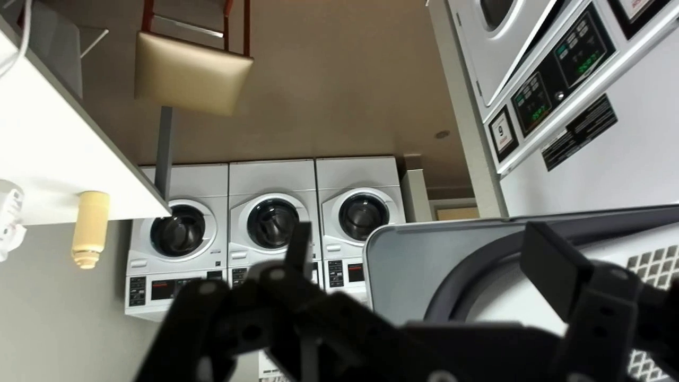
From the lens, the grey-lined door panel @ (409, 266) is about 0.9 feet away.
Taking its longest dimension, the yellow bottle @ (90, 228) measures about 1.0 feet.
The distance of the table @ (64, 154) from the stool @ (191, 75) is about 1.6 feet.
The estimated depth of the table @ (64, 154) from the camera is 4.2 feet.
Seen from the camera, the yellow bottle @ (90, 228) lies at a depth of 5.1 feet.
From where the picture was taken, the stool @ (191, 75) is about 4.7 feet away.
